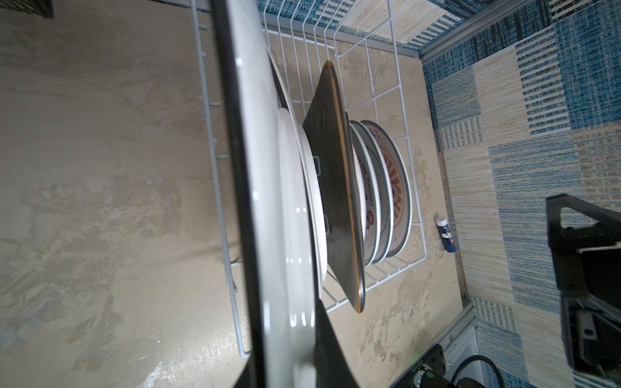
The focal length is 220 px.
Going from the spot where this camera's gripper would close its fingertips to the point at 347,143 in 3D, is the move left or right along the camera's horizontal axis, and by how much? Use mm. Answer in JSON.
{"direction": "right", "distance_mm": 40}

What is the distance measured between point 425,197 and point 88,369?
0.697m

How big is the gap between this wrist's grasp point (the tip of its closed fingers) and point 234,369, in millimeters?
308

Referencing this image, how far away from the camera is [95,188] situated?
254 millimetres

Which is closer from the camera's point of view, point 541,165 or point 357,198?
point 357,198

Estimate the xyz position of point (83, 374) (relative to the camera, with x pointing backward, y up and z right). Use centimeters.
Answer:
(-23.7, -19.2, -23.4)

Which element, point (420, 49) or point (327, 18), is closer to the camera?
point (327, 18)

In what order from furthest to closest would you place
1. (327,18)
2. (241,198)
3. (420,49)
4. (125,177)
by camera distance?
(420,49), (327,18), (125,177), (241,198)

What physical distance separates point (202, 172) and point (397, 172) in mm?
260

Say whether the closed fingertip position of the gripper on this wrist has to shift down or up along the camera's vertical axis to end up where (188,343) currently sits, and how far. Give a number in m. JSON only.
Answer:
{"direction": "down", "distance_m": 0.142}

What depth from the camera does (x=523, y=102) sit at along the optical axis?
515 millimetres

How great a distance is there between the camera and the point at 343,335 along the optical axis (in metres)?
0.415

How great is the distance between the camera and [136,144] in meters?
0.277

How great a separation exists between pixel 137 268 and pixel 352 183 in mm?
276

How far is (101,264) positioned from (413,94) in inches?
28.69

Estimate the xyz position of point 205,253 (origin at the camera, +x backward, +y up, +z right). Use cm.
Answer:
(-30.6, -8.7, -13.1)

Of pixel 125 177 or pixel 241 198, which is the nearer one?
pixel 241 198

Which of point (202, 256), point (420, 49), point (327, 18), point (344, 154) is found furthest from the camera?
point (420, 49)

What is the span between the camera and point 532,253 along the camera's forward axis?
0.540 m

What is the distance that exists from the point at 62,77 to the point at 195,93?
13.9cm

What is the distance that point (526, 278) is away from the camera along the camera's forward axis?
1.828 ft

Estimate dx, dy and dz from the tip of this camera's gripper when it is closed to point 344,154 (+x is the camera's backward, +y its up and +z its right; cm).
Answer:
(-7.9, 7.6, 3.8)

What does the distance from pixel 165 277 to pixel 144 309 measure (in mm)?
39

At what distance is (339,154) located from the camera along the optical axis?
0.590ft

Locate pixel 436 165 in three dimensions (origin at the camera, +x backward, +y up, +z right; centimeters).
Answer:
(-62.9, 6.0, 40.1)

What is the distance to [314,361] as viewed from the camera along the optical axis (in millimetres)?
65

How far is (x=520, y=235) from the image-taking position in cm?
55.4
